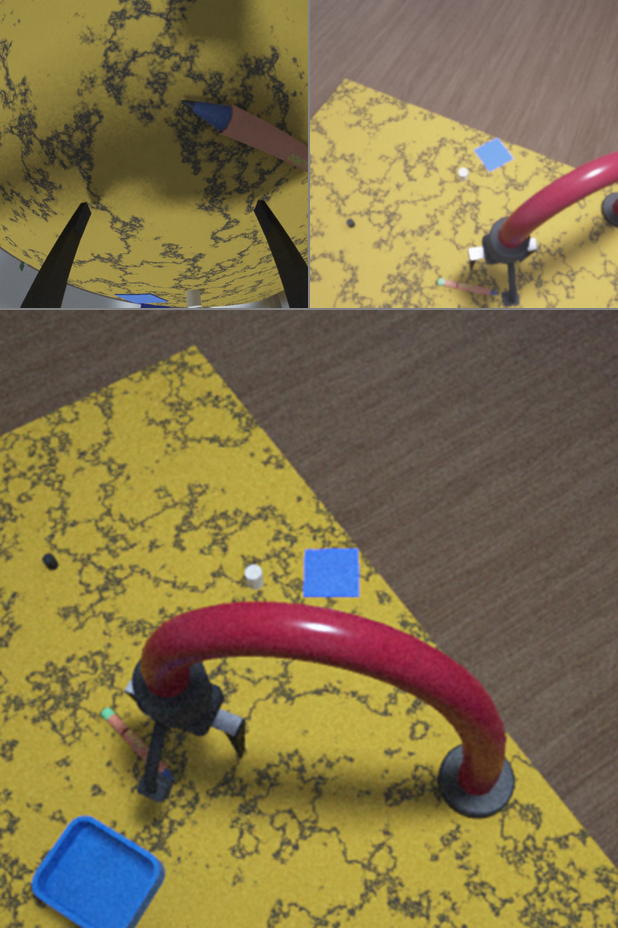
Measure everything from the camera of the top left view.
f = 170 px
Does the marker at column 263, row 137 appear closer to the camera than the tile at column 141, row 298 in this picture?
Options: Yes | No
Yes
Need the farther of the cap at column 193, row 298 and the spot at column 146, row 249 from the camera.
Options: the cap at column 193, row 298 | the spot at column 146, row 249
the cap at column 193, row 298
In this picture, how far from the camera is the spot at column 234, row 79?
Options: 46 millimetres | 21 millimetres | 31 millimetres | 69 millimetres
69 millimetres
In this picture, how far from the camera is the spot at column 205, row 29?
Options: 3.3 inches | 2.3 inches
2.3 inches
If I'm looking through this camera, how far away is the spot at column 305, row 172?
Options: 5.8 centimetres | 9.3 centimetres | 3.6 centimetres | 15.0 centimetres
9.3 centimetres
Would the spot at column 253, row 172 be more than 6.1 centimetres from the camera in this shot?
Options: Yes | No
Yes
